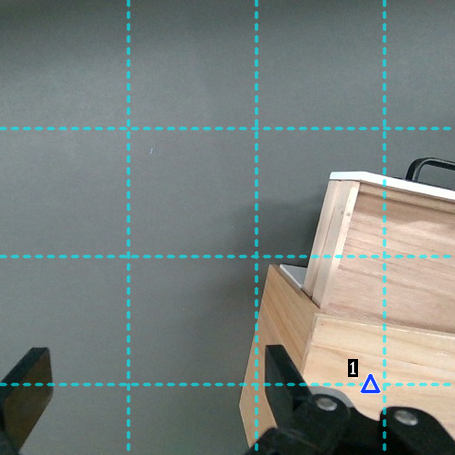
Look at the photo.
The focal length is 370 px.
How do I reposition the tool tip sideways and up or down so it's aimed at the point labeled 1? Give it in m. 0.210 right / 0.120 down
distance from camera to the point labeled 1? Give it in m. 0.390
